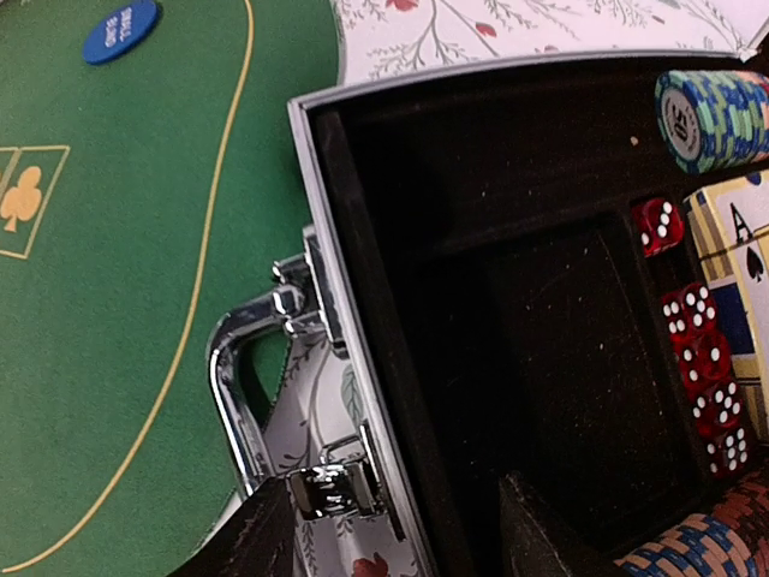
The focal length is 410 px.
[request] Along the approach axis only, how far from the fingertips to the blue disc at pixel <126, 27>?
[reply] approximately 0.139 m
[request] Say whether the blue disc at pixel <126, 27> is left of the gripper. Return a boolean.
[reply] true
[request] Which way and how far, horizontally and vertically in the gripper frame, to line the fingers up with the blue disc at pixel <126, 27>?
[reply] 0.139 m to the left / 0.145 m up
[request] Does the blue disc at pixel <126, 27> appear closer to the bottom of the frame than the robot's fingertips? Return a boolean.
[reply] false
